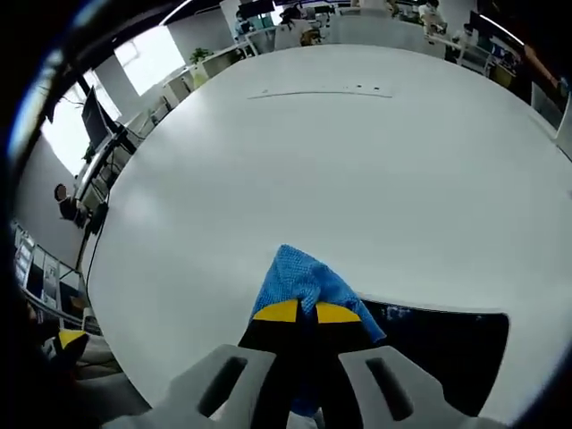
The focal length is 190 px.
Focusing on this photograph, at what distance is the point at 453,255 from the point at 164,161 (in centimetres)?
48.6

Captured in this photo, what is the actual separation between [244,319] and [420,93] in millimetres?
468

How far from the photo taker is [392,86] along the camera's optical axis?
27.9cm

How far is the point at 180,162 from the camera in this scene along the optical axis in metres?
0.288

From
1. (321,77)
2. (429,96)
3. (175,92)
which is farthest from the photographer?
(175,92)

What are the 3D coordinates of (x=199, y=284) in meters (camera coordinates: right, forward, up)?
(-0.096, 0.164, -0.068)

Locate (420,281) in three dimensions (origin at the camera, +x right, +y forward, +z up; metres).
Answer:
(0.102, 0.122, -0.052)

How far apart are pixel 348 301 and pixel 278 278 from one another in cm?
4.7

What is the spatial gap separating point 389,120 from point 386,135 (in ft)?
0.136

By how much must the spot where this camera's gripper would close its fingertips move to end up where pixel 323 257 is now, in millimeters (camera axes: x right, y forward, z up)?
(13, 25, 22)

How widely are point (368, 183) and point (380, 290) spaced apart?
0.104 metres

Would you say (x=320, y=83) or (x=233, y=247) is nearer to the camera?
(x=233, y=247)

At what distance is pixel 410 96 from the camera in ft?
0.825

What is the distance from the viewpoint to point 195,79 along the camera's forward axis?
263.8 cm

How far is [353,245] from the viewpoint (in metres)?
0.152

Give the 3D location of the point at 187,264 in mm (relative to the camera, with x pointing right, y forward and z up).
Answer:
(-119, 179, -53)

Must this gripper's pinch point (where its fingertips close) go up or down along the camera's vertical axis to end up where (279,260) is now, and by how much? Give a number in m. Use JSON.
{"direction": "up", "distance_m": 0.027}

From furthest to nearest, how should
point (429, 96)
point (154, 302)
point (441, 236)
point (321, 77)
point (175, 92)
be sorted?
point (175, 92) > point (321, 77) > point (429, 96) > point (154, 302) > point (441, 236)

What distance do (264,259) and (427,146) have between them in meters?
0.238

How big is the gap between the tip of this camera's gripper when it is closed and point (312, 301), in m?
0.030

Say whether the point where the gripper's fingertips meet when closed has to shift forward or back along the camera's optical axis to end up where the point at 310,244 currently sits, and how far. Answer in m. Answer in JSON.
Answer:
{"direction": "forward", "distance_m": 0.034}

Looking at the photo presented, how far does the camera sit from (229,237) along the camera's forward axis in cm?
18.4

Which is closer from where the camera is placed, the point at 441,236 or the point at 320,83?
the point at 441,236

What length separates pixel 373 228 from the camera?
0.155 meters

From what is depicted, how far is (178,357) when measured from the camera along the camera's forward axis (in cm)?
12.7

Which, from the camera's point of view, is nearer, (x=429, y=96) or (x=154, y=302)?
(x=154, y=302)

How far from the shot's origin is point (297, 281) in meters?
0.109
